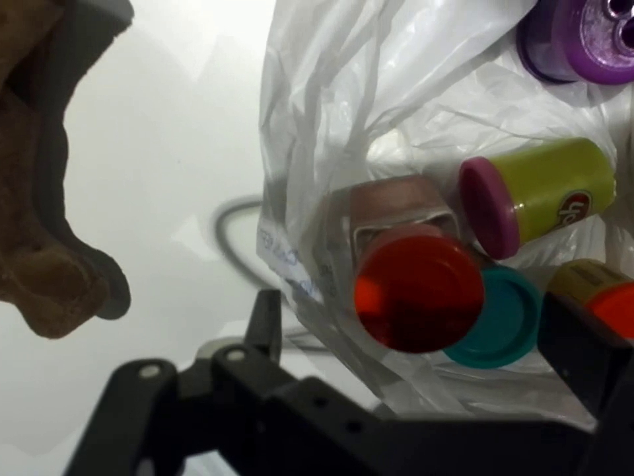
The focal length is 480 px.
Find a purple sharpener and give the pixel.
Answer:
[616,36]

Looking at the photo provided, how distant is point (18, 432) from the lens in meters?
0.333

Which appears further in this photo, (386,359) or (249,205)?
(249,205)

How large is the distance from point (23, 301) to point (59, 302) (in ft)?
0.056

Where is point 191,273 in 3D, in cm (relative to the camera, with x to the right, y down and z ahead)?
(-7.4, 2.1, 28.5)

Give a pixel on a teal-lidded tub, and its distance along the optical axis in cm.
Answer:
(493,324), 22.2 cm

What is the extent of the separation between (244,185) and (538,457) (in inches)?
8.23

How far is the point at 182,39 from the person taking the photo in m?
0.245

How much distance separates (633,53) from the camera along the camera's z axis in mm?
180

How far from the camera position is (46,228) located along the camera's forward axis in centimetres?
27.7

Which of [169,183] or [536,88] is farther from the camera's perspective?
[169,183]

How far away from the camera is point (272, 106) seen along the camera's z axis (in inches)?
6.60

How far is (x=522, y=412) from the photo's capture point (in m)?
0.266

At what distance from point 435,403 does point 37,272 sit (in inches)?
7.94

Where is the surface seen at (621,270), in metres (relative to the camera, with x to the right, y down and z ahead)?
(0.163, 0.017, 0.259)

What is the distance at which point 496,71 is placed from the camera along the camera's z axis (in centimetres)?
23.2

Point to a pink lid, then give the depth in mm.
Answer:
[489,208], 219 mm

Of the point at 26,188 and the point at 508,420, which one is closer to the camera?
the point at 508,420

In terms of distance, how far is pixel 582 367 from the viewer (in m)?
0.134

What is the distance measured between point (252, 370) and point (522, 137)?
0.190 m
